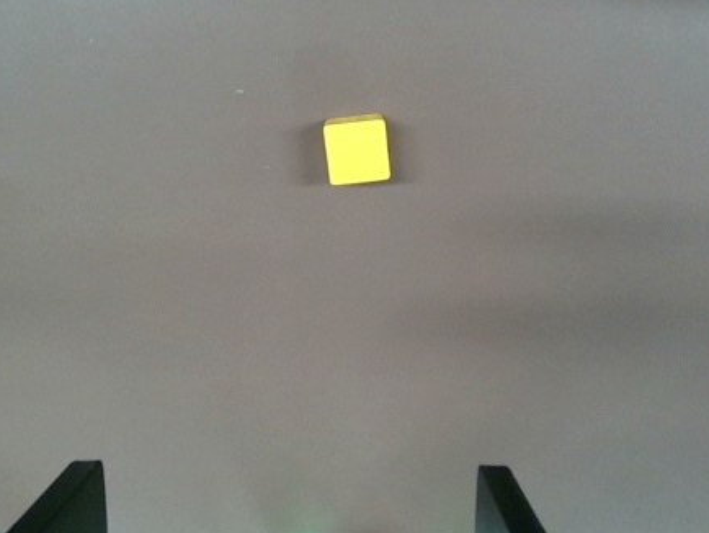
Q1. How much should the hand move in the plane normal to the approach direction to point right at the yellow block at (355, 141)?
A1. 2.7 centimeters right, then 10.7 centimeters up

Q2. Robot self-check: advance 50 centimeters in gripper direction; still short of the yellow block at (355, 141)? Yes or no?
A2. no

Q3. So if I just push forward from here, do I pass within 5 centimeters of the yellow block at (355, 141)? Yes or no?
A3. no

